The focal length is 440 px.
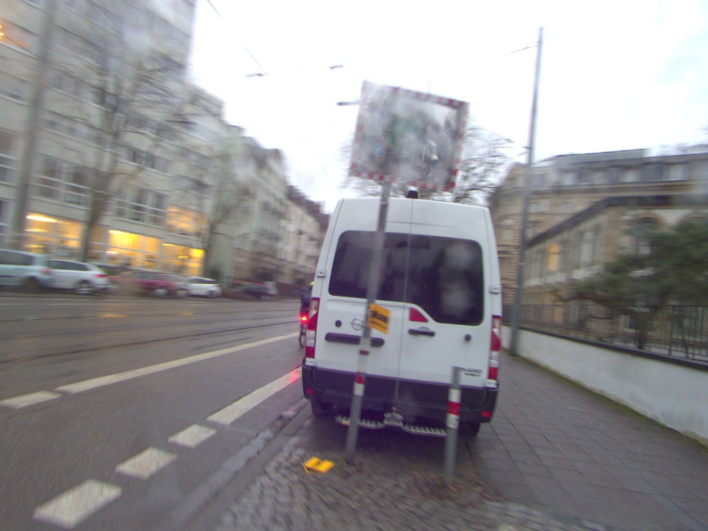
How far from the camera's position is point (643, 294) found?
55.1ft

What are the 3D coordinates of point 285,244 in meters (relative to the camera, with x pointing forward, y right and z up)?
(72.47, -11.45, 3.32)

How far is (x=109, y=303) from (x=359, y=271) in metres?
15.2

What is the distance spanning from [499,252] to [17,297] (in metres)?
16.8

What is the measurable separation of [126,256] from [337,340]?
1426 inches

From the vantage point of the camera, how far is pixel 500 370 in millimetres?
4382

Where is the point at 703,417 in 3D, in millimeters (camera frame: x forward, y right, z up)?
(5614, 4401, -1856)

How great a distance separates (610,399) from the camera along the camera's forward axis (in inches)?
320

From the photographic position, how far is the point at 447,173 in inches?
144

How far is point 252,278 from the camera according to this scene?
5839 centimetres

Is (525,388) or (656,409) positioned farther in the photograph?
(525,388)

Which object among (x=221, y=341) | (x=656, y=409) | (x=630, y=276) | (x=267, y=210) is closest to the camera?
(x=656, y=409)

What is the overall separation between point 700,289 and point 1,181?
33.3 m

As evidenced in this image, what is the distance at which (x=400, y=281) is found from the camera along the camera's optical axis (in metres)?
4.42

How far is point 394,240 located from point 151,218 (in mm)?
37775

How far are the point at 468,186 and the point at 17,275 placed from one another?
18.7 metres

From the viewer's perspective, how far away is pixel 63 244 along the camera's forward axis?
1252 inches

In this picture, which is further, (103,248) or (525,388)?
(103,248)

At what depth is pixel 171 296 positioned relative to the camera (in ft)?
84.8

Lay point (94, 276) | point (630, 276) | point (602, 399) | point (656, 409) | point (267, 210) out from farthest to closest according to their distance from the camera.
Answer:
point (267, 210) → point (94, 276) → point (630, 276) → point (602, 399) → point (656, 409)

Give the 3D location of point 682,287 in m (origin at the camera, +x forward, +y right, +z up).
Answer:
(15.23, 11.17, -0.73)

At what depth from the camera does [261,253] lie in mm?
57614

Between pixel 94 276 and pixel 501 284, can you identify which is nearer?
pixel 501 284
